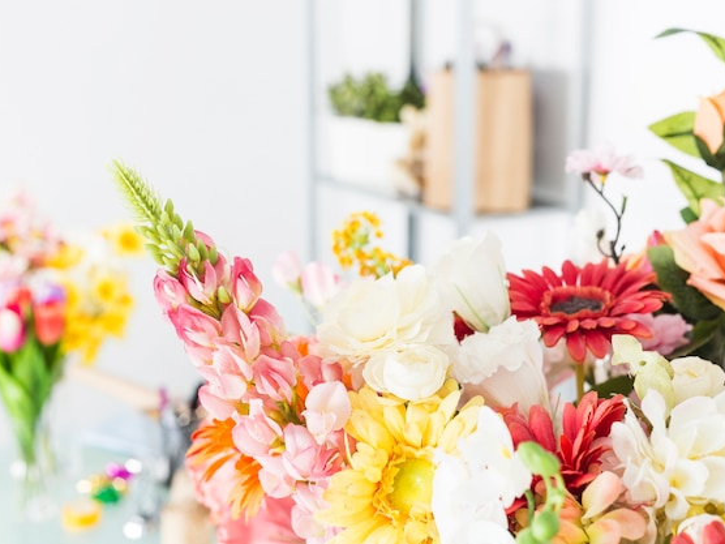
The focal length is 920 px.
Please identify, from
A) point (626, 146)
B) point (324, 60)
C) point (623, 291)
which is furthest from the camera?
point (324, 60)

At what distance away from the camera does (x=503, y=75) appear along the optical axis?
1534 millimetres

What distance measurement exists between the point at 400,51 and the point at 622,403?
1905 mm

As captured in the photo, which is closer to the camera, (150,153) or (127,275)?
(127,275)

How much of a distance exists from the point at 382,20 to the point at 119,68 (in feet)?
2.26

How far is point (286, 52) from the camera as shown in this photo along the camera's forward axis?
2518 millimetres

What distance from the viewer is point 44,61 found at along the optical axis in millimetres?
2288

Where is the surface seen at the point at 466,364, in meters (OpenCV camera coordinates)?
(0.04, 0.04, 0.38)

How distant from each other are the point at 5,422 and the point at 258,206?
2.85ft

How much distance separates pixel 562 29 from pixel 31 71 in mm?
1383

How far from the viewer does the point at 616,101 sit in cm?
130

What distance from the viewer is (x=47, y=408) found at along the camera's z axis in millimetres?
1389

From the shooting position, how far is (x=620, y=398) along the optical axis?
36cm

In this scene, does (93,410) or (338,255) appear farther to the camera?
(93,410)

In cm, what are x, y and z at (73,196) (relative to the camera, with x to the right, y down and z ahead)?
(-74, -19, 237)

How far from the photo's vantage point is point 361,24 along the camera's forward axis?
2.26 metres

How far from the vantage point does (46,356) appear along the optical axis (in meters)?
1.36

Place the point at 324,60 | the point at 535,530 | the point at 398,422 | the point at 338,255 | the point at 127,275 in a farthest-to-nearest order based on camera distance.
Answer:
the point at 324,60 → the point at 127,275 → the point at 338,255 → the point at 398,422 → the point at 535,530

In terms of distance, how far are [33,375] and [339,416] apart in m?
1.11

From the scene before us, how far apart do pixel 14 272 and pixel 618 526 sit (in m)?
1.22

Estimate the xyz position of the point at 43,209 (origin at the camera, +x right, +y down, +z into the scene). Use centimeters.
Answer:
(-81, -16, 234)

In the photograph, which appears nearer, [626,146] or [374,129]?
[626,146]

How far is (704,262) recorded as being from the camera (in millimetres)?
423
